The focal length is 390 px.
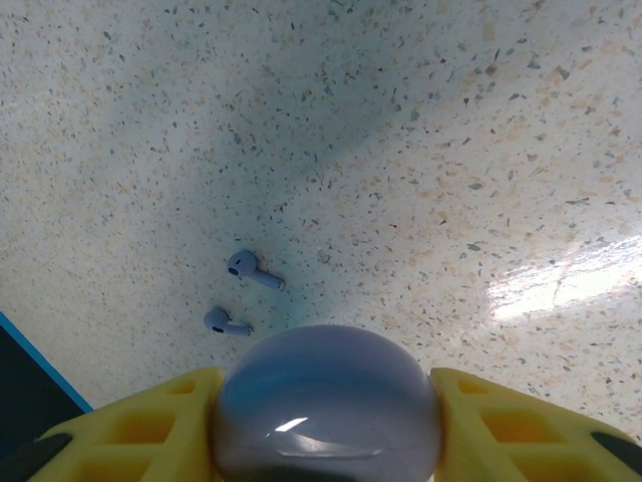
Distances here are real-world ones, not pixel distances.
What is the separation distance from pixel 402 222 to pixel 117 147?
0.173 metres

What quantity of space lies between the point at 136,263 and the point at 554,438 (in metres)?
0.277

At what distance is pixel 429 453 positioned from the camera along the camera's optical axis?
77mm

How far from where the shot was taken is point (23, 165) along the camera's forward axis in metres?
0.285

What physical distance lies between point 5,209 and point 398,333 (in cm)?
34.4

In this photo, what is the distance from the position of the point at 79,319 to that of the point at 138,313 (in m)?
0.104

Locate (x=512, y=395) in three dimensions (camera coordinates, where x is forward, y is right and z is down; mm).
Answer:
(75, 37, 29)

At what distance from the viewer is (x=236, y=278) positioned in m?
0.239

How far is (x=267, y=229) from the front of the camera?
208 mm

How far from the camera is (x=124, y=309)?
1.057 feet

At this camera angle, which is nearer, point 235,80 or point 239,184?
point 235,80

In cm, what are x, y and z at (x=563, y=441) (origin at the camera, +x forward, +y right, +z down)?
(6.1, 3.8, 3.1)

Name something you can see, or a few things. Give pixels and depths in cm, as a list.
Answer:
- closed lavender case (325, 417): 7.3 cm

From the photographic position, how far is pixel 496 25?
122 millimetres

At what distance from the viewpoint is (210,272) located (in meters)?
0.247

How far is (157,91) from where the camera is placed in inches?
7.70

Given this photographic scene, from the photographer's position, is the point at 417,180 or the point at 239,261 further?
the point at 239,261
